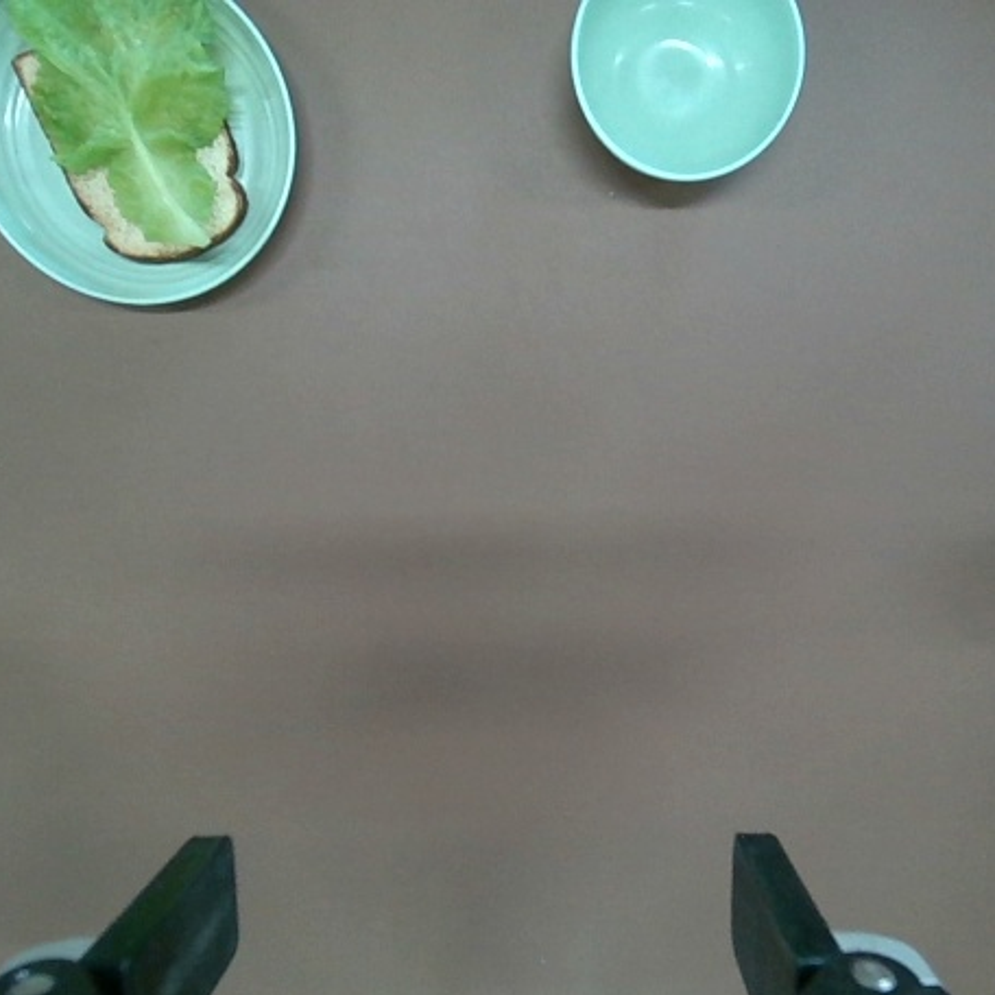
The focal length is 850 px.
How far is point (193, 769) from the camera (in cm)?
61.5
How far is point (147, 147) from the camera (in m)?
0.495
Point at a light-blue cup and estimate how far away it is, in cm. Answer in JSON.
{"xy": [690, 86], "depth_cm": 51.6}
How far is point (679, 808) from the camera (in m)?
0.633
